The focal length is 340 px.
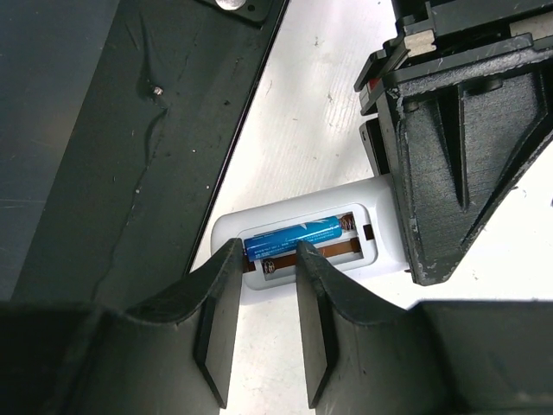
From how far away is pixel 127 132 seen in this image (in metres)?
0.298

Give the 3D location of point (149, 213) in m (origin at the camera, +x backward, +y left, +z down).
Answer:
(-0.303, 0.111, 0.007)

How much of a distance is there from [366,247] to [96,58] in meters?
0.285

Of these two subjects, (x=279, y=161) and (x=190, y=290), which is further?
(x=279, y=161)

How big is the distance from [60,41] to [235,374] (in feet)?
1.102

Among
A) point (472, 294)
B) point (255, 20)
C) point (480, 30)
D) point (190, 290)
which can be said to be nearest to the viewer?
point (190, 290)

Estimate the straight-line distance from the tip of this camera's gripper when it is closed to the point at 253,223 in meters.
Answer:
0.014

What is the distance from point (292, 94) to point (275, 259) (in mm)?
204

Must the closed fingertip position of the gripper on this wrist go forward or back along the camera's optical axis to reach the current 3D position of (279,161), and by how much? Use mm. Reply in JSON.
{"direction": "forward", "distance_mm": 165}

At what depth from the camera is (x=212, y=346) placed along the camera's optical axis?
0.076 m

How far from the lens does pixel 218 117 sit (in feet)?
1.009

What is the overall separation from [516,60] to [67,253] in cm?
33.4

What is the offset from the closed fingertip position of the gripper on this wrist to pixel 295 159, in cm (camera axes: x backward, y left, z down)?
(-16.7, -2.3, -6.2)

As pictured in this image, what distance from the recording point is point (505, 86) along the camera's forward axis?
0.125 metres

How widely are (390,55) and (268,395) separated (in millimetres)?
309

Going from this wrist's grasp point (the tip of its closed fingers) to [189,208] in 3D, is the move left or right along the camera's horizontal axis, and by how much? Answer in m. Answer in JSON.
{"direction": "left", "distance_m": 0.074}

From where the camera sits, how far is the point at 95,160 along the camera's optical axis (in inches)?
11.67

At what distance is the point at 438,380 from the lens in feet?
0.099

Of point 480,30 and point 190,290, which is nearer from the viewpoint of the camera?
point 190,290

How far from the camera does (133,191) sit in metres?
0.301

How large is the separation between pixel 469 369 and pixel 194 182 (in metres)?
0.293

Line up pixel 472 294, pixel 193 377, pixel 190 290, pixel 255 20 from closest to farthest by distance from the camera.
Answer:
1. pixel 193 377
2. pixel 190 290
3. pixel 255 20
4. pixel 472 294

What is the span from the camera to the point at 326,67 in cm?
31.6

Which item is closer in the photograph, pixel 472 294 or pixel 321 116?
pixel 321 116

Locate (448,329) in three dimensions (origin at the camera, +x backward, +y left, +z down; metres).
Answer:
(-0.033, -0.017, 0.012)

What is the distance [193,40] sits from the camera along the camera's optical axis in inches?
11.88

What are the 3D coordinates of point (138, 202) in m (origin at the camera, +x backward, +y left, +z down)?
(-0.302, 0.121, -0.003)
